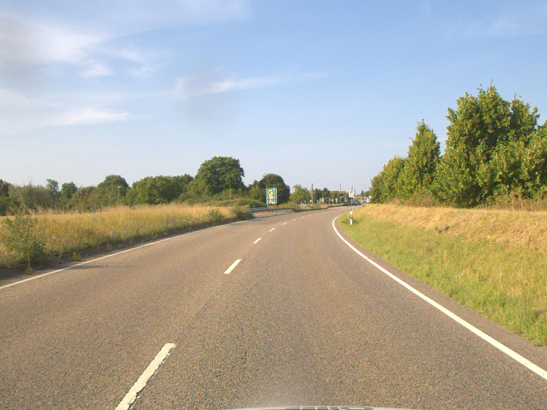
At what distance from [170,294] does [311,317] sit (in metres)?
2.78

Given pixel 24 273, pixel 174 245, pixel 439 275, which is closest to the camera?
pixel 439 275

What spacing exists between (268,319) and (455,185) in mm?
17184

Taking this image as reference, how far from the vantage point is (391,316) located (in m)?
7.54

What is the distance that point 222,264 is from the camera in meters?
13.6

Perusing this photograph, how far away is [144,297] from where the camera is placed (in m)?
8.89

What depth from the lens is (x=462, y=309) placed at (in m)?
8.15

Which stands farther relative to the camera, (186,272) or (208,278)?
(186,272)

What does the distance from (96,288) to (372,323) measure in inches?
196

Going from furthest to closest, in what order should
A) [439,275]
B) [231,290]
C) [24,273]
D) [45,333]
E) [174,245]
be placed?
1. [174,245]
2. [24,273]
3. [439,275]
4. [231,290]
5. [45,333]

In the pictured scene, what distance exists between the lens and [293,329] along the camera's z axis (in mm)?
6713

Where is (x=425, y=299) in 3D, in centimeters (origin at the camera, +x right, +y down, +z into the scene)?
(249, 147, 897)

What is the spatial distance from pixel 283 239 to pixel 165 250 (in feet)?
23.1

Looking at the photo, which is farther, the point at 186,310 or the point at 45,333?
the point at 186,310

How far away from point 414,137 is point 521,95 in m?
15.9

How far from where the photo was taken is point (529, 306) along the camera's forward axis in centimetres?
711

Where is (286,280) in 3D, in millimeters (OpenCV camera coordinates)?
(254, 1422, 10949)

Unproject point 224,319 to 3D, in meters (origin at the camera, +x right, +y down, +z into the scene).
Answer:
(-0.63, 1.42, 7.18)

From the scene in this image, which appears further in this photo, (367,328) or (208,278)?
(208,278)

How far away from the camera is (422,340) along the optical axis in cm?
630

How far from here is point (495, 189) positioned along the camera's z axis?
72.0 ft

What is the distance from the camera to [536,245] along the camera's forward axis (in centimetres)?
1033

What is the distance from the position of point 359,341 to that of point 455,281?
177 inches
